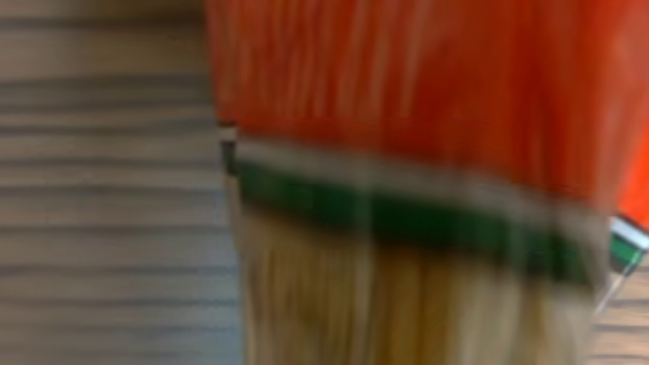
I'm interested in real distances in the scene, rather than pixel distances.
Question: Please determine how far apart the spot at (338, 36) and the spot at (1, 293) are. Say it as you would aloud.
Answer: Nine centimetres.

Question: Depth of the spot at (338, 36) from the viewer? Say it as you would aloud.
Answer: Seven centimetres.

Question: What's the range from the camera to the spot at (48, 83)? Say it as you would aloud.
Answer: Eleven centimetres.

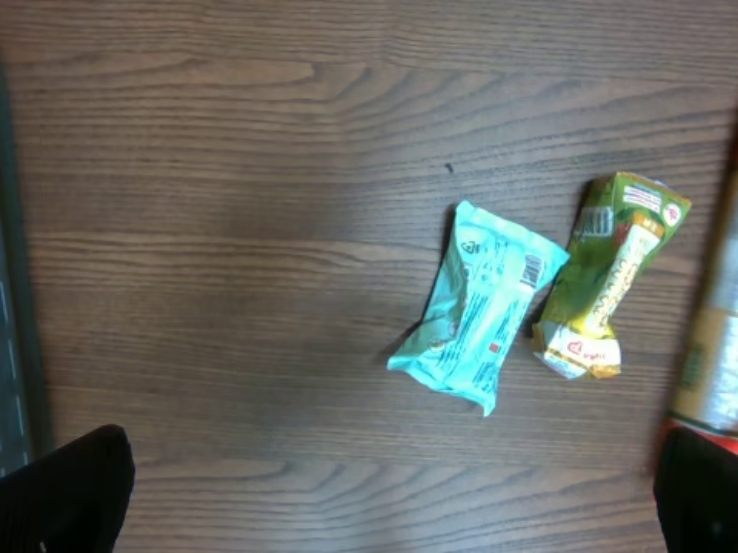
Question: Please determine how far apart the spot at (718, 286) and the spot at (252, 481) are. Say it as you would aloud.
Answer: Thirty-six centimetres.

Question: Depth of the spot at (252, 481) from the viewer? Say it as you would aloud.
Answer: Thirty-seven centimetres.

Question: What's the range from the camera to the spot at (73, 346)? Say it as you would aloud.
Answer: Thirty-six centimetres.

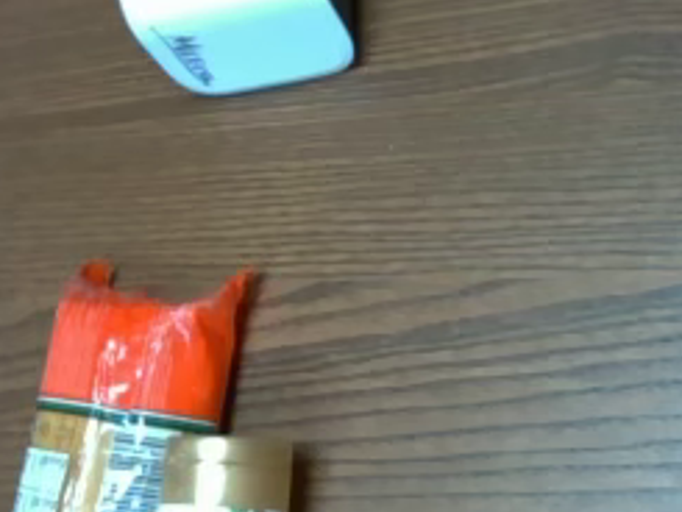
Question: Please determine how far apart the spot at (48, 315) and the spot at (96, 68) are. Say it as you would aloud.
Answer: Thirteen centimetres.

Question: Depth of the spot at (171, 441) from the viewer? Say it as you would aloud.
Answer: Thirty-three centimetres.

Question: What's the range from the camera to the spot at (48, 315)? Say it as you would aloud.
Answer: Forty-four centimetres.

